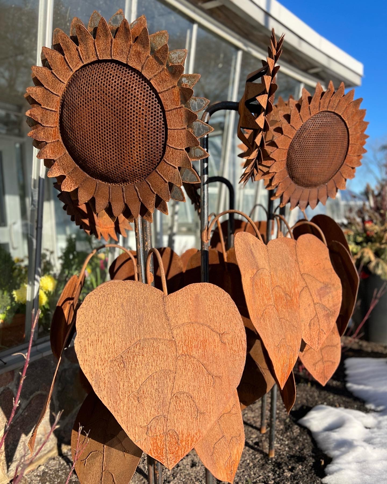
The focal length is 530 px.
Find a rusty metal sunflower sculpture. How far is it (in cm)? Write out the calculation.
Pixel: (117, 116)
Edge pixels: (78, 19), (150, 220)
Span in pixels = sqrt((150 - 78)^2 + (220 - 19)^2) = 214 px
Real span: about 50.5 cm
Distance = focal length * real span / span in pixels = 530 * 50.5 / 214 = 125.1 cm
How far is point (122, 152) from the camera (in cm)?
125.8
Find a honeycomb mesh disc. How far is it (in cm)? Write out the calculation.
Pixel: (113, 122)
Edge pixels: (91, 63), (135, 182)
Span in pixels = sqrt((135 - 91)^2 + (182 - 63)^2) = 127 px
Real span: about 29.8 cm
Distance = focal length * real span / span in pixels = 530 * 29.8 / 127 = 124.4 cm
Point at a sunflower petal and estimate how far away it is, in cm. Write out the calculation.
Pixel: (122, 42)
Edge pixels: (119, 60), (125, 18)
Span in pixels = sqrt((125 - 119)^2 + (60 - 18)^2) = 42 px
Real span: about 9.6 cm
Distance = focal length * real span / span in pixels = 530 * 9.6 / 42 = 121.1 cm
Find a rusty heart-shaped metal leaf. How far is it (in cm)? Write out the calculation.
Pixel: (162, 360)
Edge pixels: (117, 280), (203, 436)
Span in pixels = sqrt((203 - 117)^2 + (436 - 280)^2) = 178 px
Real span: about 39.0 cm
Distance = focal length * real span / span in pixels = 530 * 39.0 / 178 = 116.1 cm
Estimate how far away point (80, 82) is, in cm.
123.9
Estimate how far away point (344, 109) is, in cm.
172.7
